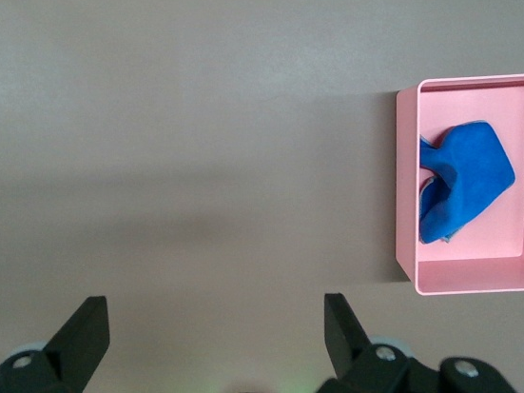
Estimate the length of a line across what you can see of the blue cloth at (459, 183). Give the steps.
Actual size ≈ 14.0 cm
Edges: (444, 137), (472, 219)
Size in the image = √((472 - 444)² + (219 - 137)²) = 87 px
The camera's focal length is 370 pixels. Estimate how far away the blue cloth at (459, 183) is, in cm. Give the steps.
Distance from the camera = focal length · actual size / size in the image = 370 · 14.0 / 87 = 59.5 cm
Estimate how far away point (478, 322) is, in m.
0.668
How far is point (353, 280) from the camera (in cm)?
66.3
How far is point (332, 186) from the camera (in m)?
0.639
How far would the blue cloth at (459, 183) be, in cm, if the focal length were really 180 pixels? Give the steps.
Distance from the camera = focal length · actual size / size in the image = 180 · 14.0 / 87 = 29.0 cm
